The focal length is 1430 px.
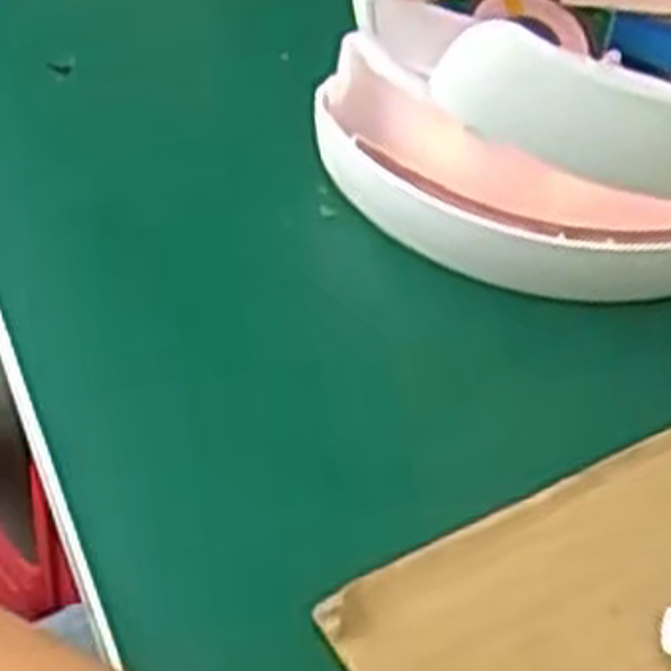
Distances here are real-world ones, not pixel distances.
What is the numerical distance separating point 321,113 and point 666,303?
107 mm

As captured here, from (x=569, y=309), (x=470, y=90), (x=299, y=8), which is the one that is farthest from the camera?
(x=299, y=8)

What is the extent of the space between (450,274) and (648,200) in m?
0.059

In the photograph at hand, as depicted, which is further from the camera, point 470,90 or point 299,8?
point 299,8

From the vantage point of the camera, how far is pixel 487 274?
39.7 centimetres

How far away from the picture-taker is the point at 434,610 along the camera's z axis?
32.8 cm

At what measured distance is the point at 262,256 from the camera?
1.369 ft

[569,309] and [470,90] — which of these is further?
[569,309]

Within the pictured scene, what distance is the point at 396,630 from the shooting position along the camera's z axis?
32.4 centimetres

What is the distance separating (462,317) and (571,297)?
0.097 feet

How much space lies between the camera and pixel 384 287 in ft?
1.325

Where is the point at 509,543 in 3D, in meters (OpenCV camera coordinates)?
(0.039, 0.046, 0.340)

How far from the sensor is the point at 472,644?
324 mm

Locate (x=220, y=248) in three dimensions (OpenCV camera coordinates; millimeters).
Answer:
(-34, -26, 425)

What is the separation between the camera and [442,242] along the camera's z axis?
15.52 inches

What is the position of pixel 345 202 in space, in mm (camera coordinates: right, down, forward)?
(3, -38, 412)

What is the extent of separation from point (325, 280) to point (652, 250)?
88mm

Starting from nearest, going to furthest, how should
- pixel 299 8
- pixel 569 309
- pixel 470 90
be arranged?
pixel 470 90
pixel 569 309
pixel 299 8

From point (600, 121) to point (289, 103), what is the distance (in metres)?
0.118

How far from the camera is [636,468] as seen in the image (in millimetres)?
357

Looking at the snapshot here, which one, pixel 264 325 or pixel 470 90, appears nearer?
pixel 470 90

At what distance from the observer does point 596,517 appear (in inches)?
13.66
